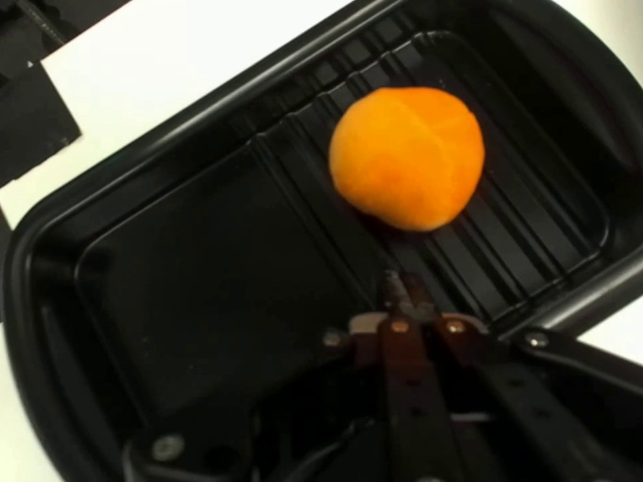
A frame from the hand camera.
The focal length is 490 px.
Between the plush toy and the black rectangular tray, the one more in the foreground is the plush toy.
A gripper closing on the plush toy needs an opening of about 57 mm.
